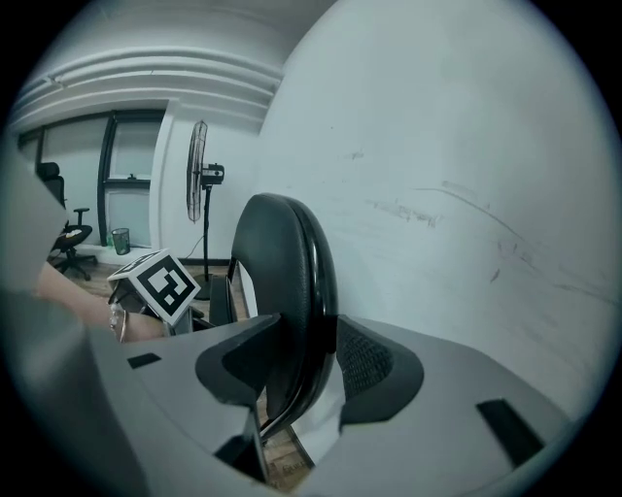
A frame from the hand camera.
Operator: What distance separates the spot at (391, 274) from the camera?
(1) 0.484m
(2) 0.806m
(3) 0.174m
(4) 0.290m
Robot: 3
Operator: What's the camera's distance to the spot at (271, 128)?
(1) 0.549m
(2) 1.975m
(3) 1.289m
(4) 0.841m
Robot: 4
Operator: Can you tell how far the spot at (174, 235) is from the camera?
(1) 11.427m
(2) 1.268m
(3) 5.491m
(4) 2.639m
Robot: 2
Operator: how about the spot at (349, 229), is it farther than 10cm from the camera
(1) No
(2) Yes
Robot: 2
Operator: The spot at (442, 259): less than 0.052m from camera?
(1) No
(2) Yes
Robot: 1
